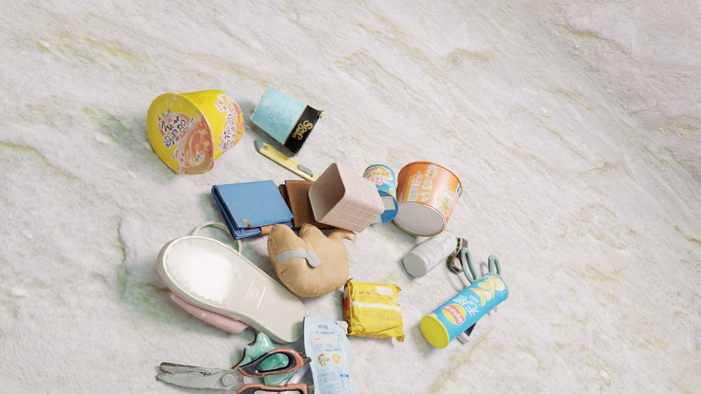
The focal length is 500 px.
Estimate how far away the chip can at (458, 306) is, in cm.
104.0
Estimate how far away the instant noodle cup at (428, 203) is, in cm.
111.2
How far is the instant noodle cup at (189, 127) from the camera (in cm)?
85.7
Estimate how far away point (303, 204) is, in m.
0.968
